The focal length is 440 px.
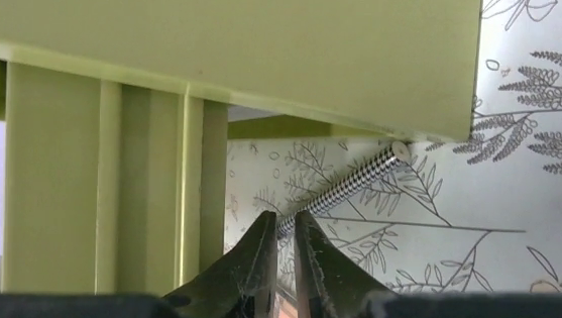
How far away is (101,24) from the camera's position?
8.5cm

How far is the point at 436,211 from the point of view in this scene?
0.156m

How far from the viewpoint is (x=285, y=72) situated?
108mm

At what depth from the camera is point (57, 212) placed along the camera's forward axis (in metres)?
0.100

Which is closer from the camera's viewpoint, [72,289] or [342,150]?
[72,289]

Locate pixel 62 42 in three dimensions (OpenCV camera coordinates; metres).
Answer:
(-0.041, -0.022, 0.082)

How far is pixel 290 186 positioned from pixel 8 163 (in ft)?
0.520

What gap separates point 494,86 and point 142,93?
11.0cm

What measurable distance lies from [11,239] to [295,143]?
6.31 inches

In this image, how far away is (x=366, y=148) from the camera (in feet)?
0.628

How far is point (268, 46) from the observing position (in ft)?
0.344

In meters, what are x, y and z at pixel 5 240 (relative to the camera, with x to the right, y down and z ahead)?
(-0.061, 0.018, 0.097)

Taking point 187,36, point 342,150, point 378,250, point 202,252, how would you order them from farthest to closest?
point 342,150 → point 378,250 → point 202,252 → point 187,36

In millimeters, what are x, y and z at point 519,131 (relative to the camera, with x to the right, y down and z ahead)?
(73, -8, 133)

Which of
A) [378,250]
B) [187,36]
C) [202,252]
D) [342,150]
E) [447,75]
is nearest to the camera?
[187,36]

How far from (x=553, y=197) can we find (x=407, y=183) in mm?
55

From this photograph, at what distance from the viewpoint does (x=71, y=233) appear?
101mm

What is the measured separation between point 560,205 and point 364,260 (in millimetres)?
83

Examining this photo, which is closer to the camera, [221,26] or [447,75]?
[221,26]

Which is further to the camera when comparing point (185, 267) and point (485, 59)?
point (485, 59)

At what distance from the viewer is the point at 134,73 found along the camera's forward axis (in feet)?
0.301

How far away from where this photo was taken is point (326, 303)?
0.072 meters
